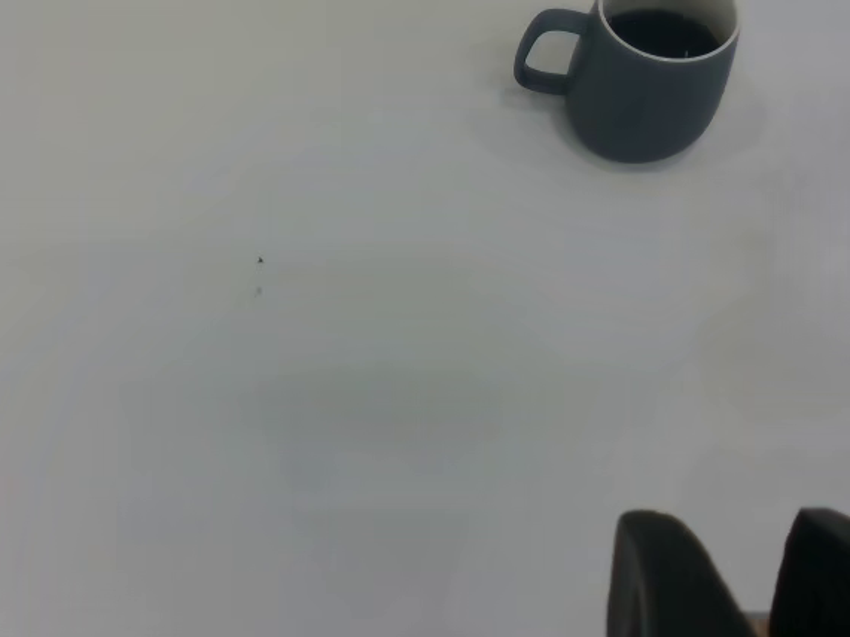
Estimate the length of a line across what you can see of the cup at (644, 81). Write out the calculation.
Physical span: about 13.1 cm
Opposite edges: (517, 81), (725, 81)
Span in the image = 725 - 517 = 208 px
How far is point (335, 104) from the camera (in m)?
0.61
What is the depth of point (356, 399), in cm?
51.3
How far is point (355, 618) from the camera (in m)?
0.46
